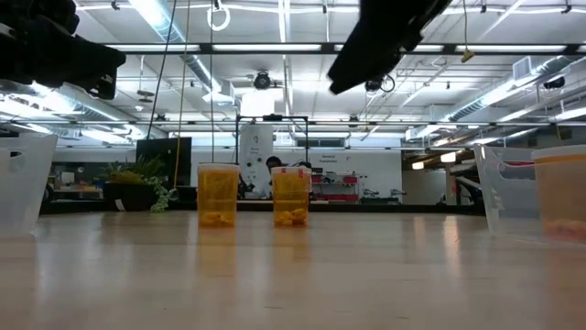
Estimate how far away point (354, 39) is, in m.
0.269
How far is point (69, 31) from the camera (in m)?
0.385
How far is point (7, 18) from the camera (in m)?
0.321
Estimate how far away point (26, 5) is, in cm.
32.5
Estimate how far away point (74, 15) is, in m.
0.383
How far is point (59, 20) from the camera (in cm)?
36.2
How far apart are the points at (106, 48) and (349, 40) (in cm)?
26.2
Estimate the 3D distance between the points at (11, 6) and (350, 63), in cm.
37.3
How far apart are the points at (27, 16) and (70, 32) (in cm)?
6.1
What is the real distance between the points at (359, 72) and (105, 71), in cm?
29.2
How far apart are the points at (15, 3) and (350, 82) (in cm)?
37.7
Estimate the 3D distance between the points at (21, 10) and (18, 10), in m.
0.002
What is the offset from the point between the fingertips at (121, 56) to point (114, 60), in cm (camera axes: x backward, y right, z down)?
0.6, -0.3, 0.6
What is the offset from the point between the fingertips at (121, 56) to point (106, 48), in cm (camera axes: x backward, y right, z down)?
1.0, -1.1, -0.6
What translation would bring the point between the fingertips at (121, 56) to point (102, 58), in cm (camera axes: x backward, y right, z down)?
1.1, -1.5, 0.6
